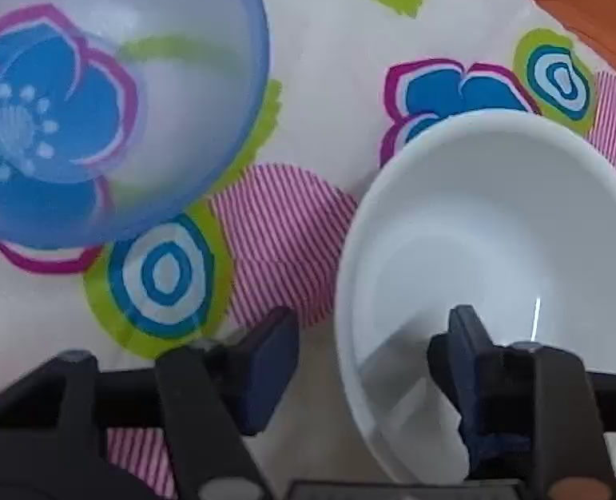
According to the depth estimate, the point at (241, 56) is 5.8 inches from the camera.
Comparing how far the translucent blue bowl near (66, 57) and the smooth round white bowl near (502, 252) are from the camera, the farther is the smooth round white bowl.
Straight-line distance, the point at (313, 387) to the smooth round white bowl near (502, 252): 3.3 inches.
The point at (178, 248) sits 6.7 inches from the camera.
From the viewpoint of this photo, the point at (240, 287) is 6.9 inches away.
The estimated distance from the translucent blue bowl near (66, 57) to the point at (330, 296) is 4.4 inches.
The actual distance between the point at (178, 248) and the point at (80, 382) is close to 3.2 inches.
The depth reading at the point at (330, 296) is 7.3 inches.
